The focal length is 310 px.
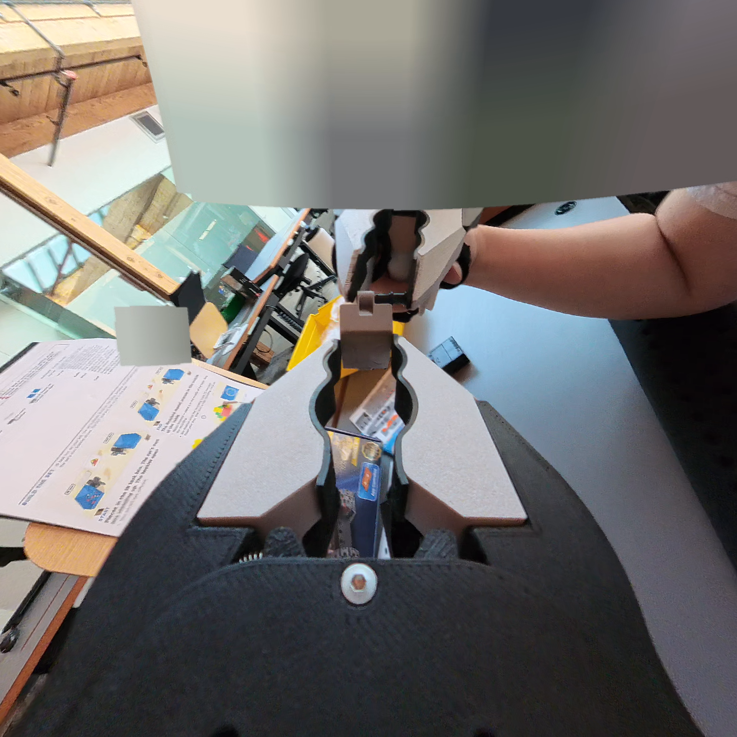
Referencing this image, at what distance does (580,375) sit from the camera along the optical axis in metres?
0.383

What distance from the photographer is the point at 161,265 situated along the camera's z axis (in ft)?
14.618

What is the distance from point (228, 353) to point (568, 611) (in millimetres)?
2070

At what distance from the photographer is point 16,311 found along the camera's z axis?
11.531 ft

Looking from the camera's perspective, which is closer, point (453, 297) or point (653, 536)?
point (653, 536)

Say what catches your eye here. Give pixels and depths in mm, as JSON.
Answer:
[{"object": "grey table", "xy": [558, 418], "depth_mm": 370}, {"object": "wooden board", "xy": [65, 548], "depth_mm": 354}, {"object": "black block", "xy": [448, 355], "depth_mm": 520}]

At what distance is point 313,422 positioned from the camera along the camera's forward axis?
0.286 feet

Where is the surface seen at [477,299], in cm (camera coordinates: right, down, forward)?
(21.1, -13.3, 59.9)

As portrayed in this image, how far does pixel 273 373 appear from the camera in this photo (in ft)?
10.636

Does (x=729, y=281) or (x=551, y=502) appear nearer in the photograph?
(x=551, y=502)

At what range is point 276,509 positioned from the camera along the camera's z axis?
65 millimetres

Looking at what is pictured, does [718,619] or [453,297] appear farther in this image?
[453,297]

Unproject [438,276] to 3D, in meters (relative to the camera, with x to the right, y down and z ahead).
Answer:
(0.034, -0.044, 0.148)

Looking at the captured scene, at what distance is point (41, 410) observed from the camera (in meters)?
0.428

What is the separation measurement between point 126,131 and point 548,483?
6870 mm

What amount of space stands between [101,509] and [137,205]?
5.756 metres

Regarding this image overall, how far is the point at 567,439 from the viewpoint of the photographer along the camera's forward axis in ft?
1.155

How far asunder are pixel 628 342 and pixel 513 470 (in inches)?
15.34
